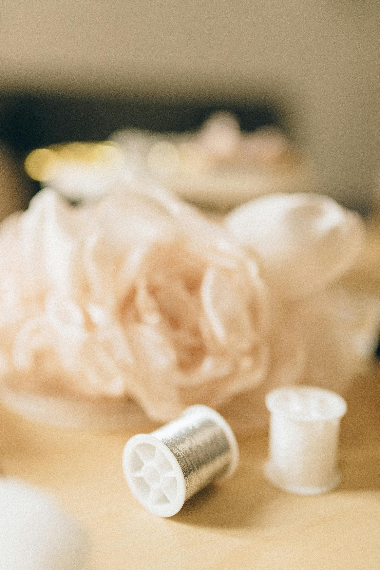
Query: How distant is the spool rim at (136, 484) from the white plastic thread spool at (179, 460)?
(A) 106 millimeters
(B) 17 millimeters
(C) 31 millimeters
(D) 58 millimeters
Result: B
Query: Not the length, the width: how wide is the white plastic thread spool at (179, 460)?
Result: 21 millimeters
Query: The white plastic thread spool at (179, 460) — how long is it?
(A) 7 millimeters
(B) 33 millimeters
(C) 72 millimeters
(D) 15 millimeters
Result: B
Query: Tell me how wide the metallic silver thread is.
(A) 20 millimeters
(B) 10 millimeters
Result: A
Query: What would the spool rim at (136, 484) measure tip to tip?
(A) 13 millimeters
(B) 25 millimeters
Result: B
